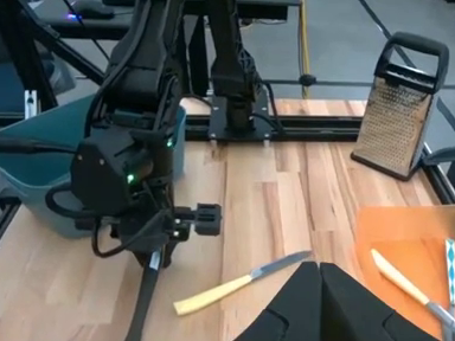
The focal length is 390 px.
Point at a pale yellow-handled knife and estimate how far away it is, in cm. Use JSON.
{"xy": [202, 300], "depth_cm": 51.2}
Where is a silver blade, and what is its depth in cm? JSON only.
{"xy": [268, 269], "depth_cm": 56.2}
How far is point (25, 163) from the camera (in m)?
0.585
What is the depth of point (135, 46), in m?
0.397
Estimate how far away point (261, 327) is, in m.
0.068
